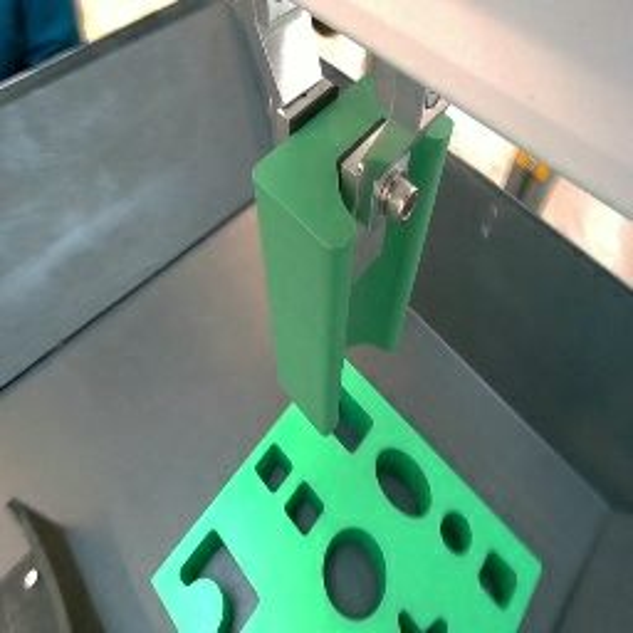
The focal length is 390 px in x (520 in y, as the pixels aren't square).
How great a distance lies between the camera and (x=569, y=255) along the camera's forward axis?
1.070 feet

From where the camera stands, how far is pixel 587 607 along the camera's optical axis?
0.33 m

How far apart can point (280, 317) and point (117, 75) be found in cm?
44.2

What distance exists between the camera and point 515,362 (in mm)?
402

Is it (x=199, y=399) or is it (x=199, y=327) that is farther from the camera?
(x=199, y=327)

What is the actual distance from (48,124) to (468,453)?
1.756ft

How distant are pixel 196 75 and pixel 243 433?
360 mm

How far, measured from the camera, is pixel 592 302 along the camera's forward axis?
12.87 inches

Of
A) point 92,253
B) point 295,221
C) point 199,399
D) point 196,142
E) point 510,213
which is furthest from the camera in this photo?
point 196,142

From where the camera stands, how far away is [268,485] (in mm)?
385

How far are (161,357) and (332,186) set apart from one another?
0.40 meters

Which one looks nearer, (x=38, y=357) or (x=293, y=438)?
(x=293, y=438)

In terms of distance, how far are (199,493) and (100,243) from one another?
0.27 meters

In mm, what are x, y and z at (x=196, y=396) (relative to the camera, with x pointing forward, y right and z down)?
(435, -127, 68)

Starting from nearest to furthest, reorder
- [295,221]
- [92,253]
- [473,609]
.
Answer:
[295,221]
[473,609]
[92,253]

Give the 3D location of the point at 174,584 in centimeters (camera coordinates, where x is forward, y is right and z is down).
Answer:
(30.9, -10.9, 16.3)

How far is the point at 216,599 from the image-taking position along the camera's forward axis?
305mm

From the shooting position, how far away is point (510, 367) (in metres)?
0.41

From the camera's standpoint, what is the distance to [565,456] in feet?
1.30

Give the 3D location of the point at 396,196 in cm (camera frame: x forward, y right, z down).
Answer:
(11.2, 2.5, -2.6)

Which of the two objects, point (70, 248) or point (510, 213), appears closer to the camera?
point (510, 213)

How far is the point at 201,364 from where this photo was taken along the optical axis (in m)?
0.45

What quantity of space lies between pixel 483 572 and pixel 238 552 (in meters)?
0.22
